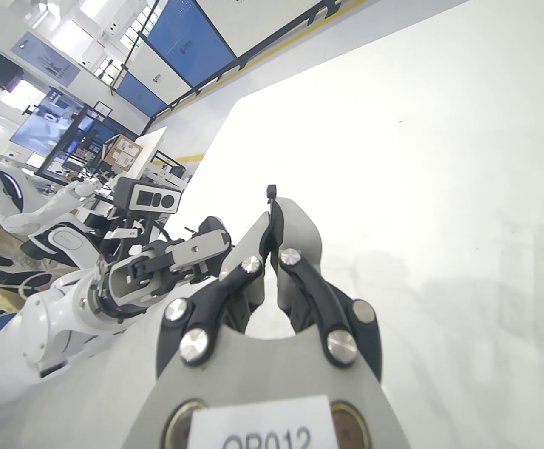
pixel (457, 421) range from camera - 0.14 metres
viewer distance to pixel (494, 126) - 0.21 metres
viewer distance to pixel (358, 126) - 0.32 metres
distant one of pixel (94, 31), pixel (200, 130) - pixel (94, 31)
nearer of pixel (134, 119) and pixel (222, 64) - pixel (222, 64)
